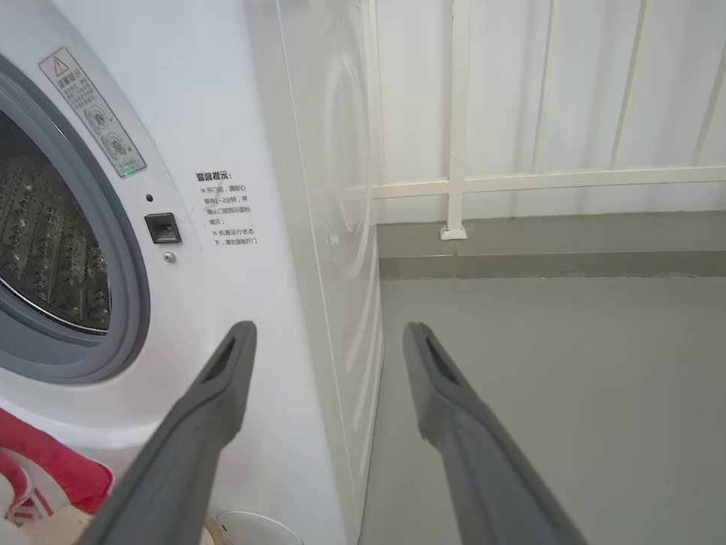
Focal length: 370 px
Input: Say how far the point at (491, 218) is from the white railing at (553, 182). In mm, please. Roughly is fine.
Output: 201
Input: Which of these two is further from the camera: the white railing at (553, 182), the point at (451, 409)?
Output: white railing at (553, 182)
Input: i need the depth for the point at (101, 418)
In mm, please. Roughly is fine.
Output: 372
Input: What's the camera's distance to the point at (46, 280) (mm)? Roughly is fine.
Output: 538
